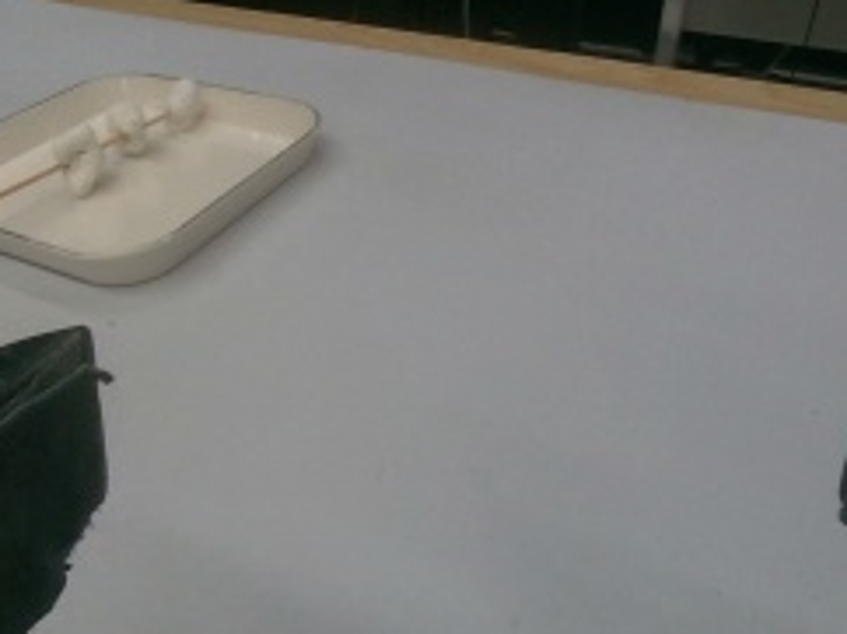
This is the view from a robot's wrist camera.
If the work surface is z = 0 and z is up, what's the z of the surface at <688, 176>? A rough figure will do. ~0 centimetres
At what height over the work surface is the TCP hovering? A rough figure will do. ~9 centimetres
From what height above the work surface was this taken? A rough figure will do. ~17 centimetres
